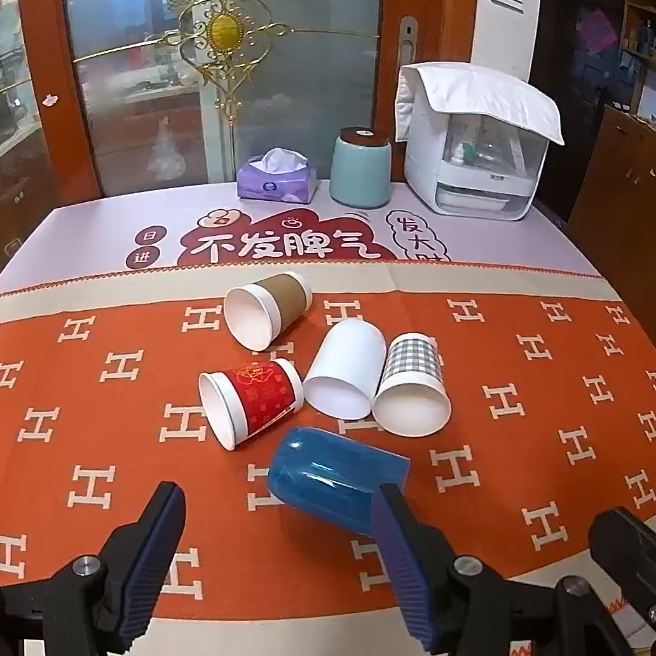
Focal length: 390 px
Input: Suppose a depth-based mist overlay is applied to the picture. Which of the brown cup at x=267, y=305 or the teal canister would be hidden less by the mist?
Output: the brown cup
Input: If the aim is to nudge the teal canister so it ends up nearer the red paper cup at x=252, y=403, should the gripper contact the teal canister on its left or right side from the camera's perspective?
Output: right
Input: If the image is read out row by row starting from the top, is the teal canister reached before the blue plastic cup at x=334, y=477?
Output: yes
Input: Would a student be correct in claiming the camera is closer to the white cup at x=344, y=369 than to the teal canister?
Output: yes
